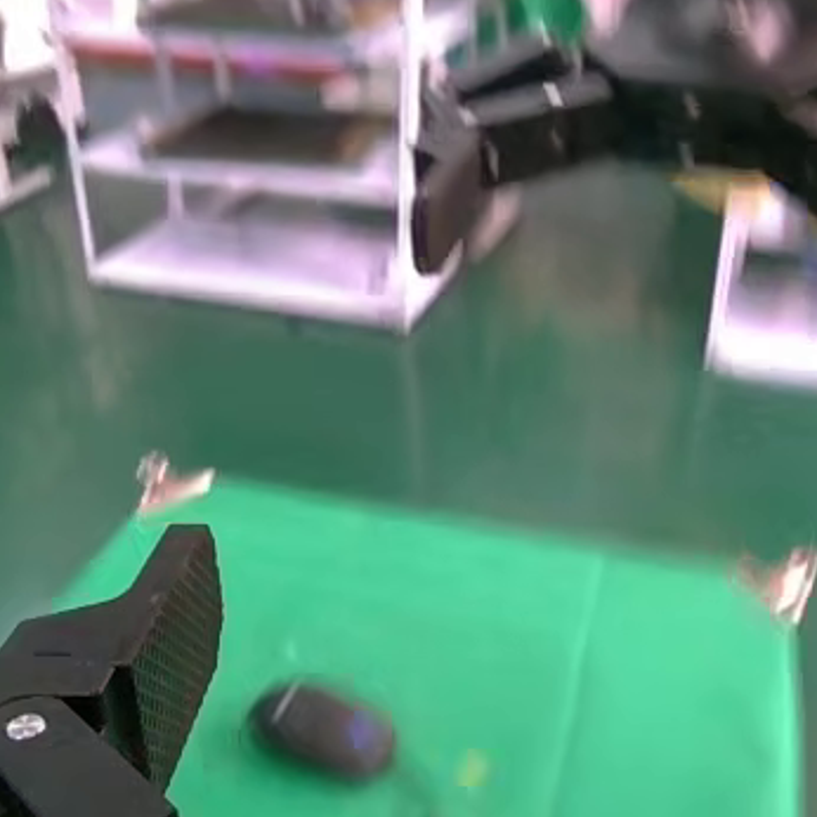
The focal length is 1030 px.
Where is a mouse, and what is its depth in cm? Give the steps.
Position in the image: (315, 726)
Endpoints: (256, 703), (392, 757)
Size in pixels = sqrt((392 - 256)^2 + (757 - 703)^2) = 146 px
Physical size: about 9.9 cm
Distance = focal length * physical size / size in pixels = 1030 * 9.9 / 146 = 69.8 cm
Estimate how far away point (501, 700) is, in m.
0.722
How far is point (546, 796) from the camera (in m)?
0.660
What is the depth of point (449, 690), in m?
0.728
